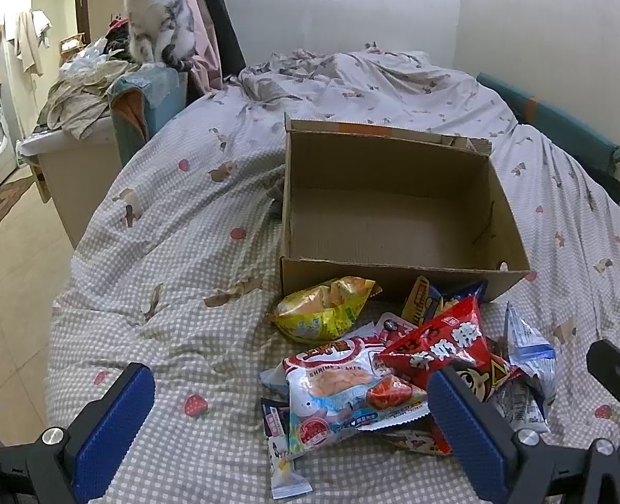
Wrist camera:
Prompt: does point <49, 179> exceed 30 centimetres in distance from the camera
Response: Yep.

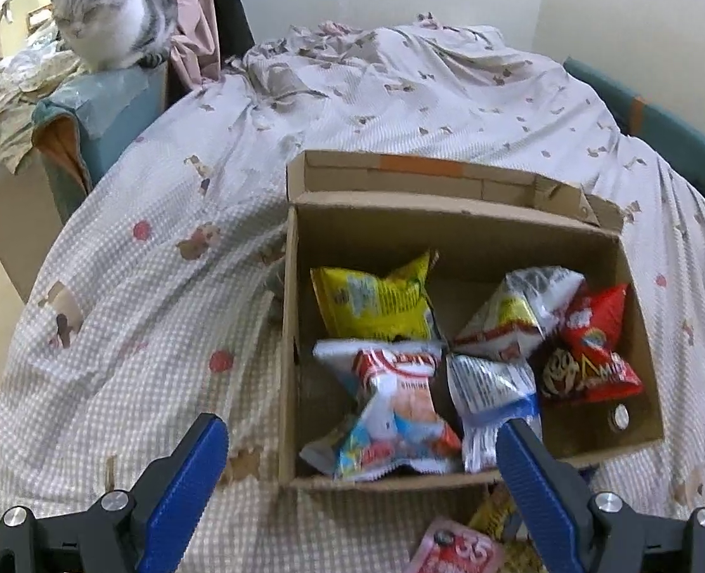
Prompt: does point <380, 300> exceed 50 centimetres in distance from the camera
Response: Nope.

